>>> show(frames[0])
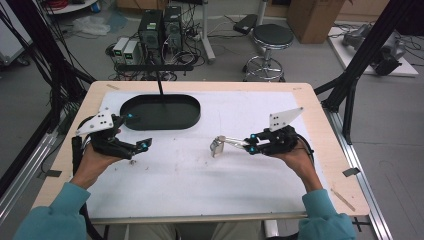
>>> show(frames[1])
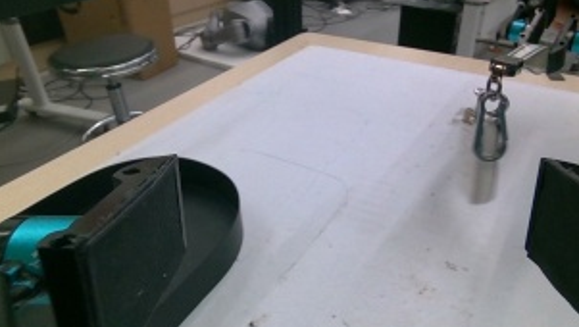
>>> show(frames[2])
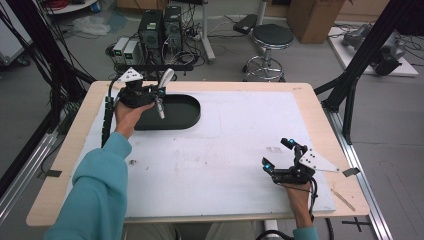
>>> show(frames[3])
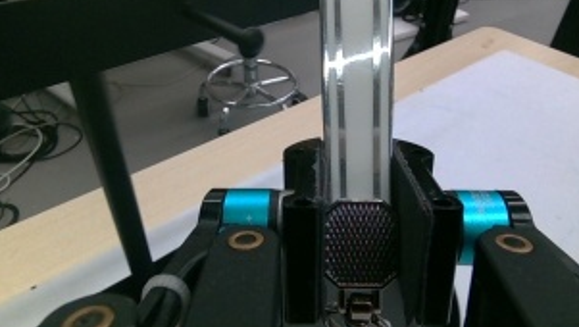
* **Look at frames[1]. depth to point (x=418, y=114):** 0.49 m
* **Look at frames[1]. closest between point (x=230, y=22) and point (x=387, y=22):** point (x=230, y=22)
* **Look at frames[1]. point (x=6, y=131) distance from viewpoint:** 1.87 m
